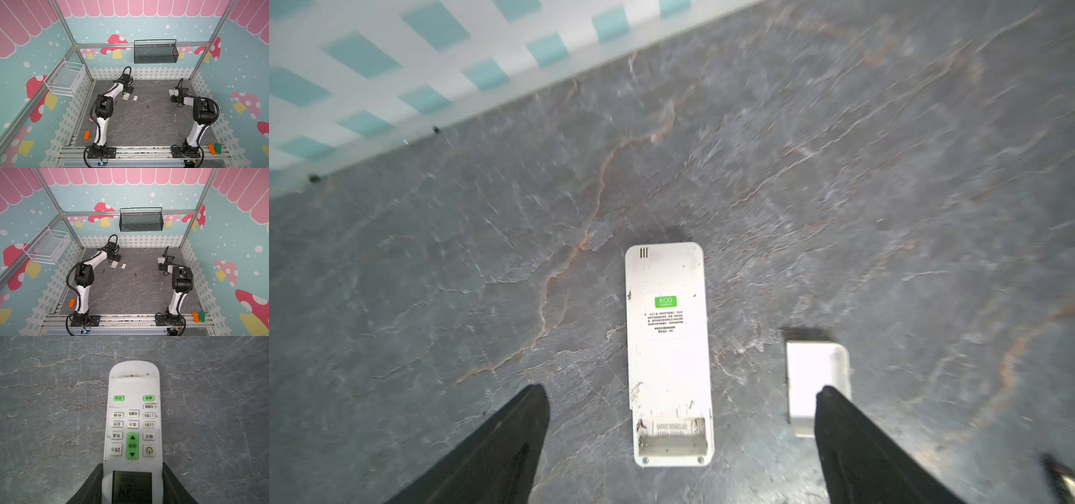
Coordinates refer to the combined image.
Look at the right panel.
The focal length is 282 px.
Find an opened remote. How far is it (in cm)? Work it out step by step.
Location: (668, 349)
Endpoints: (627, 358), (708, 353)
Apparent span = √((708 − 627)² + (358 − 353)²) = 81 px
Real span ≈ 5.4 cm
Depth = focal length × real span ÷ apparent span = 282 × 5.4 ÷ 81 = 18.8 cm
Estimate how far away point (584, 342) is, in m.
0.21
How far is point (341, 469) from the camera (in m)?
0.21
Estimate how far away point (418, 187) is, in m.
0.23
